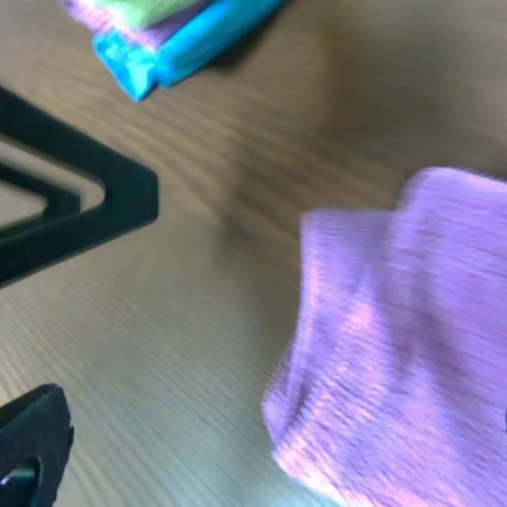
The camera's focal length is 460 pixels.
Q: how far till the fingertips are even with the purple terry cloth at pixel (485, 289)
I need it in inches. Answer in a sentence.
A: Measured along the approach axis, the fingertips are short of the purple terry cloth at pixel (485, 289) by 2.8 inches.
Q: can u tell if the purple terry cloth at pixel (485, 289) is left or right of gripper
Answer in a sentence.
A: In this image, the purple terry cloth at pixel (485, 289) sits on the gripper's right.
